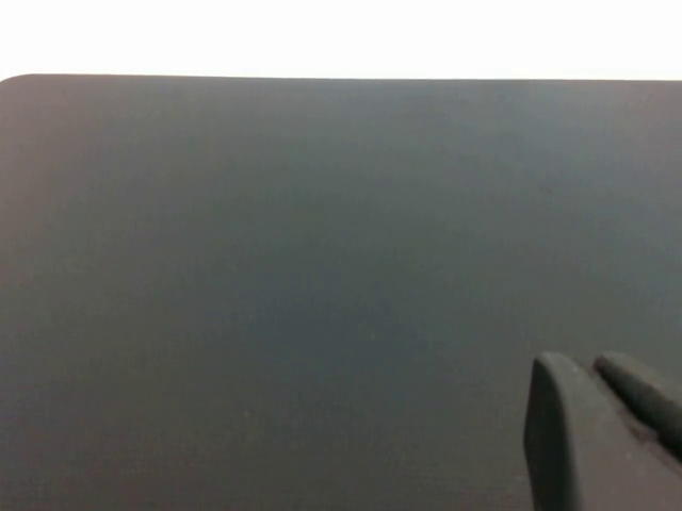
Which one is closer up, point (311, 215) or point (350, 441)?
Answer:
point (350, 441)
dist point (645, 492) to point (261, 196) in cm?
Answer:
about 35.6 cm
Distance of point (261, 196) from the lens in cm?
Answer:
about 41.4 cm
How far does the camera sit from point (457, 439) in cm?
Answer:
about 25.8 cm
Which one is more distant from the lens: point (574, 53) or point (645, 492)?
Answer:
point (574, 53)
Can you tell how far point (2, 454) is from the camera in cm?
Answer:
about 27.6 cm
